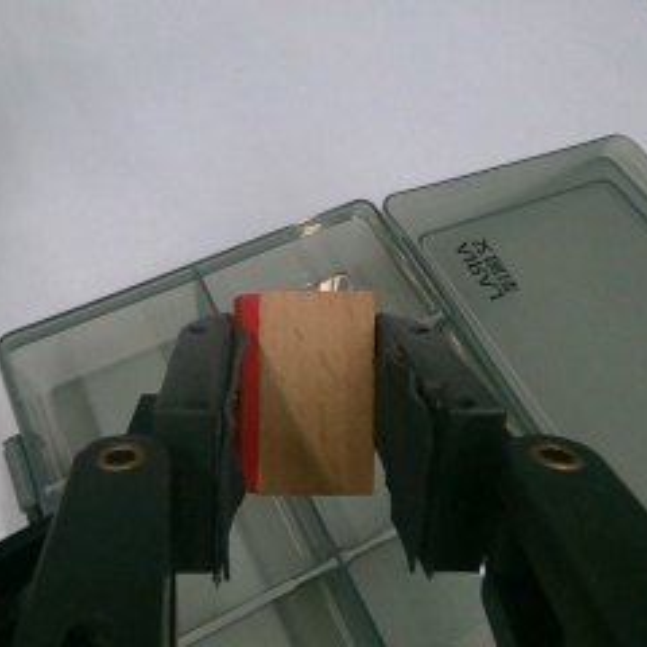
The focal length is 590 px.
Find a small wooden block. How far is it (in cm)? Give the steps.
Position in the image: (305, 362)
Edges: (304, 292), (304, 494)
Size in pixels = 494 - 292 = 202 px
Physical size ≈ 3.2 cm
Depth = focal length · physical size / size in pixels = 590 · 3.2 / 202 = 9.3 cm
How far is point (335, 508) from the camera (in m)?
0.192
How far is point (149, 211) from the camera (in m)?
0.246
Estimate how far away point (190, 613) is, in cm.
17.9
